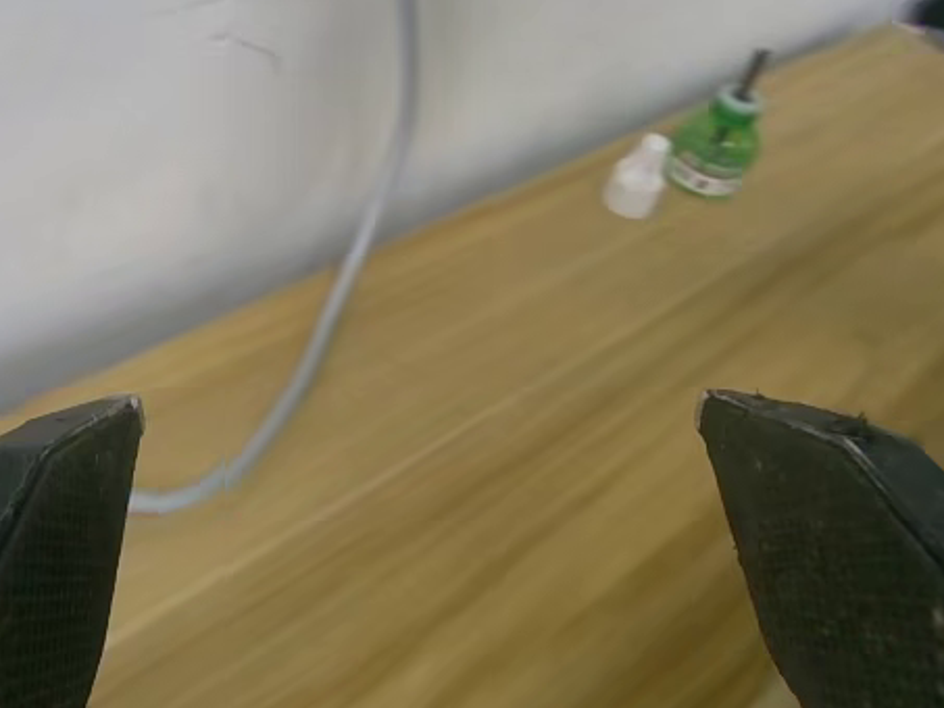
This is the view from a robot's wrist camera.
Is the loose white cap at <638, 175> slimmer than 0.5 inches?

no

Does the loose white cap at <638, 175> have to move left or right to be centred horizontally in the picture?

left

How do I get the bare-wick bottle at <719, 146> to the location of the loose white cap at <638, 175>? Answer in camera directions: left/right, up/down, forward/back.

left 1.9 inches, then down 0.7 inches, then back 0.7 inches

